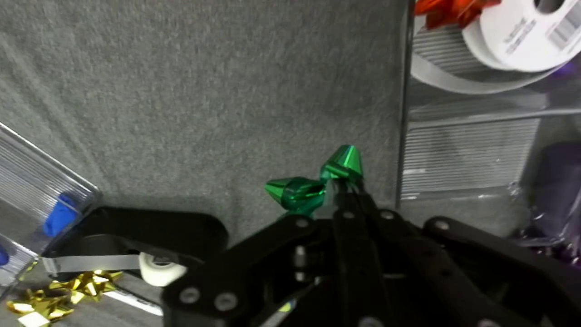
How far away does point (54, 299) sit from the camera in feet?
1.393

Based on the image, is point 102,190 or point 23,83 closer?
point 23,83

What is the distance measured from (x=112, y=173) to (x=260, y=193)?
0.140 m

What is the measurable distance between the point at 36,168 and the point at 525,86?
1.375 ft

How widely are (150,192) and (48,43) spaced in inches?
5.71

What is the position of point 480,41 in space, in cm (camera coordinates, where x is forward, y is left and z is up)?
(19.3, -11.0, 7.2)

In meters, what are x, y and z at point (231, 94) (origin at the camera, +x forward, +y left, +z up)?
(0.262, 0.047, 0.056)

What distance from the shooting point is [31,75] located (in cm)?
26.1

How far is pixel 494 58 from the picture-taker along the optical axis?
0.198 metres

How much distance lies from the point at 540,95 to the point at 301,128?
7.06 inches

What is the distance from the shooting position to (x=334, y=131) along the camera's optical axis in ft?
0.908

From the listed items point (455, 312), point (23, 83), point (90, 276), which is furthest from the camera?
point (90, 276)

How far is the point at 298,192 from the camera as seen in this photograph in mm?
179

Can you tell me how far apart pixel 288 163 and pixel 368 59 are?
4.36 inches

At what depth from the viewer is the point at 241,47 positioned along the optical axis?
0.241 metres

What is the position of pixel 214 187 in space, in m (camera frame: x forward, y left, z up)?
(0.316, 0.072, -0.021)

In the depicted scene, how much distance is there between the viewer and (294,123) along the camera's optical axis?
274 millimetres

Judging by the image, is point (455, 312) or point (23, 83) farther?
point (23, 83)

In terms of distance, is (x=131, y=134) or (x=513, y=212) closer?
(x=131, y=134)

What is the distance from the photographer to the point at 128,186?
0.319 m

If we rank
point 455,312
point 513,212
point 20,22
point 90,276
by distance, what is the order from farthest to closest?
point 90,276 > point 513,212 > point 20,22 > point 455,312

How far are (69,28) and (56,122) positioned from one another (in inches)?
3.39

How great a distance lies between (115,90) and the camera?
26.5 centimetres
